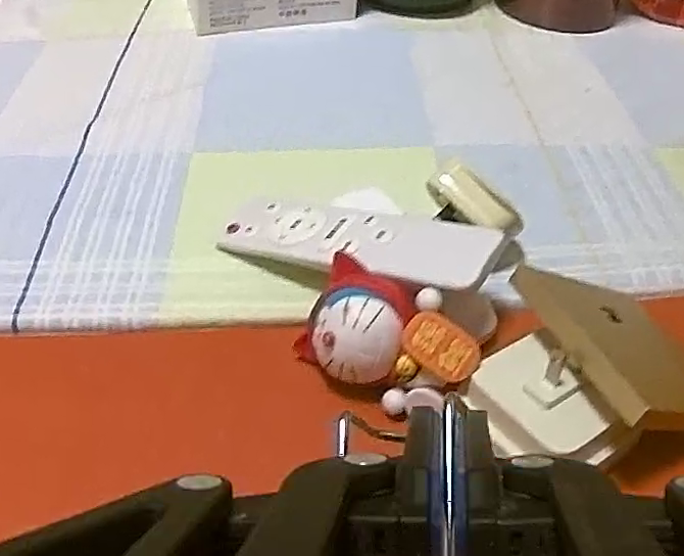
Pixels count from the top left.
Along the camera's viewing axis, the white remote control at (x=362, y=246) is 337mm out.
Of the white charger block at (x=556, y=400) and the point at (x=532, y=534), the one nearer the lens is the point at (x=532, y=534).
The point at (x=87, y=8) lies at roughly 614mm from the camera.
